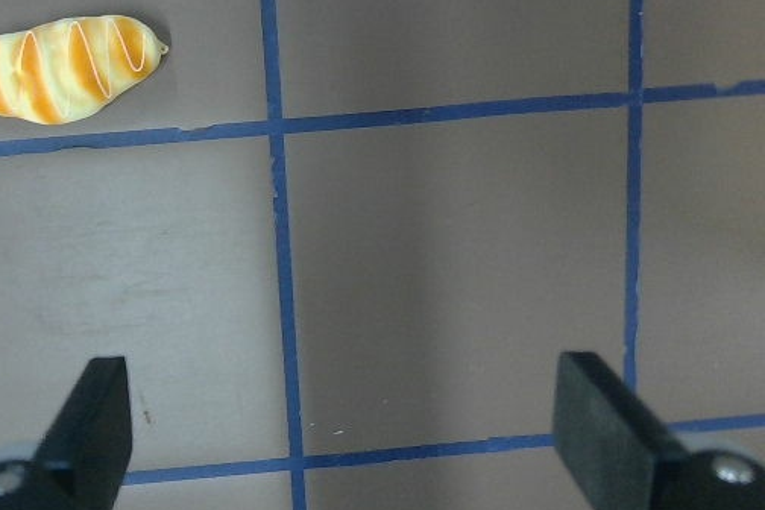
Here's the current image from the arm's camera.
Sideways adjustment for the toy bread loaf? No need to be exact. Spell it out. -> One hundred fifty-eight millimetres to the left.
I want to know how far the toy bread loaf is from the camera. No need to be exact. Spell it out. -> Four hundred twenty millimetres.
